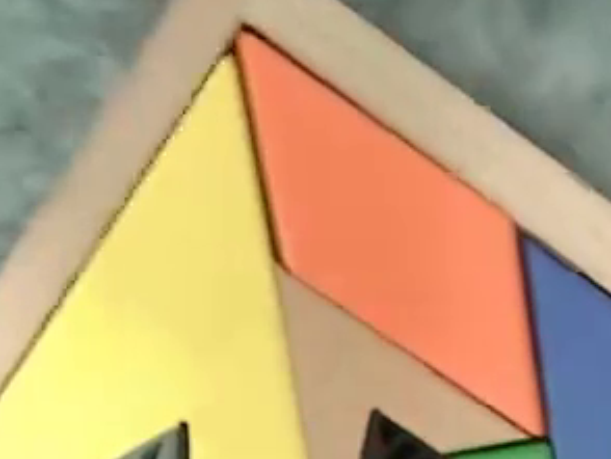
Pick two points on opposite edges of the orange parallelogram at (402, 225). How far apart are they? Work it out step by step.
True size ≈ 2.4 cm
Edge pixels: (345, 307), (442, 170)
Apparent size = √((442 - 345)² + (307 - 170)²) = 168 px
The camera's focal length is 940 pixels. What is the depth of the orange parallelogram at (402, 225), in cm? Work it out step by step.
Depth = focal length × true size / apparent size = 940 × 2.4 / 168 = 13.4 cm
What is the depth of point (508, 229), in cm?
13.7
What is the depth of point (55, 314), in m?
0.140
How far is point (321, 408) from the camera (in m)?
0.143
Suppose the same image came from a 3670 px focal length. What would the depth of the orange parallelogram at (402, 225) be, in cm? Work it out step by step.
Depth = focal length × true size / apparent size = 3670 × 2.4 / 168 = 52.4 cm
